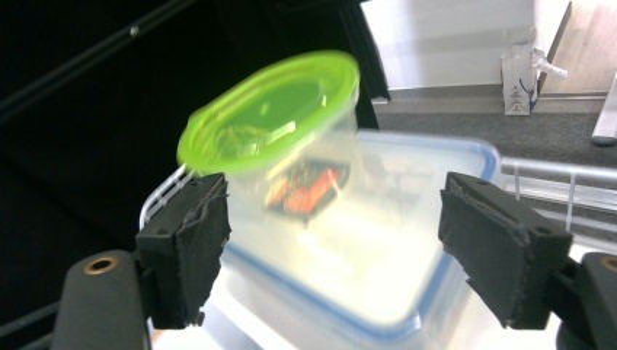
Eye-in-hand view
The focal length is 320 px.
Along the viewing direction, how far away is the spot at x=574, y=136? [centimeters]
120.8 cm
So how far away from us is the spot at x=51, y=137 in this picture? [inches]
38.8 in
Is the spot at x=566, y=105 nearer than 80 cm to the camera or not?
no
